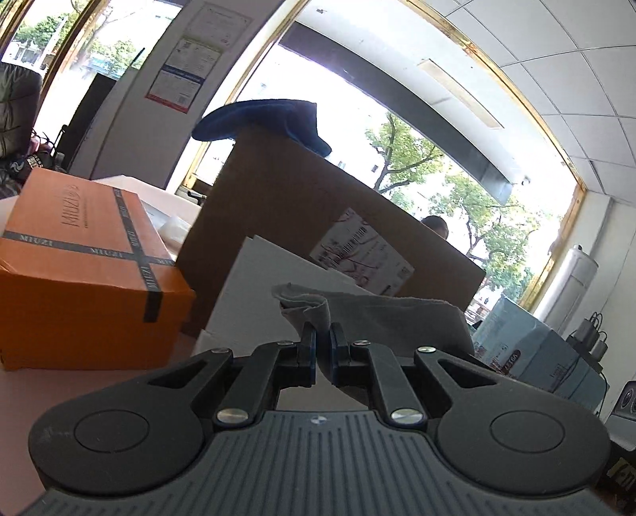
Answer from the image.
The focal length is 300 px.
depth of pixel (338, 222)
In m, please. 0.355
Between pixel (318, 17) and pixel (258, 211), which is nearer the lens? pixel (258, 211)
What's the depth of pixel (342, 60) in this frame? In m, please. 3.039
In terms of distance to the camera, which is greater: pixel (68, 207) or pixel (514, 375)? pixel (514, 375)
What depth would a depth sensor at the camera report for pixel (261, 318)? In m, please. 0.273
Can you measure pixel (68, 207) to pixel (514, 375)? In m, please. 0.796
